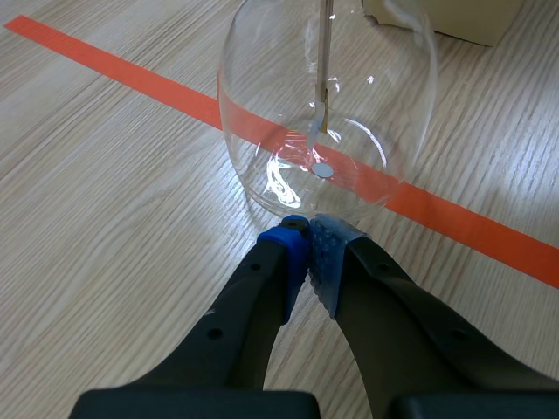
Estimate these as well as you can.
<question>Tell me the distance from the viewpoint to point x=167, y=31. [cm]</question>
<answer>26.7 centimeters</answer>
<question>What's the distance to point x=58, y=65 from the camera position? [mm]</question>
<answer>258 millimeters</answer>
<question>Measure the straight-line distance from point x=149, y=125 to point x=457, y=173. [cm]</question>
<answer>18.8 centimeters</answer>
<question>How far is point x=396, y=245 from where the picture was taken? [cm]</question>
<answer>17.1 centimeters</answer>
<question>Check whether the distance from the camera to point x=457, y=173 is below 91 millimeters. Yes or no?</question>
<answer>no</answer>
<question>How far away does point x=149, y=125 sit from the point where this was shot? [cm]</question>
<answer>22.0 centimeters</answer>
